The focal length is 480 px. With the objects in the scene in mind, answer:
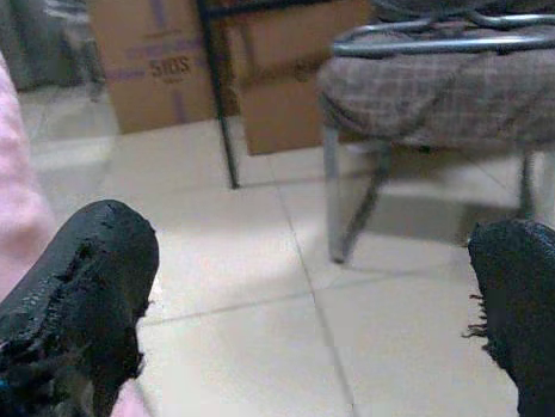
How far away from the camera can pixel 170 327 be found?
91.7cm

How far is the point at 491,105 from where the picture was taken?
71.0 cm

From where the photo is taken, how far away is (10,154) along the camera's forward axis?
25.0 cm

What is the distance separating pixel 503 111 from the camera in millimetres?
707

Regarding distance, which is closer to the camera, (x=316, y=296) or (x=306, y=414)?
(x=306, y=414)

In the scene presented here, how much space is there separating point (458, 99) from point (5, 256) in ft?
2.155

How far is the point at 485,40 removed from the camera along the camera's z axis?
0.743 m

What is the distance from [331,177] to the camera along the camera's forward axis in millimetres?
916

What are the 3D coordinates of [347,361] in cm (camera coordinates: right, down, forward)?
(11.5, 24.9, 80.1)

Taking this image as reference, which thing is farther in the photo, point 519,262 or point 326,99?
point 326,99

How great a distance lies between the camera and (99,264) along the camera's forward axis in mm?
76

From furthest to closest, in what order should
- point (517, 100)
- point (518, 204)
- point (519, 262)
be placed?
point (518, 204)
point (517, 100)
point (519, 262)

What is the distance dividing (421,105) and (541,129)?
17.3cm

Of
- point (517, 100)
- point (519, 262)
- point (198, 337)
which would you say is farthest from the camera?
point (198, 337)

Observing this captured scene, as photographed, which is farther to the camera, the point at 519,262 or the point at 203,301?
the point at 203,301

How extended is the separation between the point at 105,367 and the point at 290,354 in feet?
2.582

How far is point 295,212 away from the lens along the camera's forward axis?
1224 millimetres

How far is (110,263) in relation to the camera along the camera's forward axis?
0.079 m

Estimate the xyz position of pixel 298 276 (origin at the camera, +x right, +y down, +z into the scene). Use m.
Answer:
(0.044, 0.139, 1.000)

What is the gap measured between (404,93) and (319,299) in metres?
0.414

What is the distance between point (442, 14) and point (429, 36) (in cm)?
6.5

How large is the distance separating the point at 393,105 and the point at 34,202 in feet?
1.986

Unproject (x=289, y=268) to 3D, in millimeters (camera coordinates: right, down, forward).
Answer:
(25, 126, 1027)
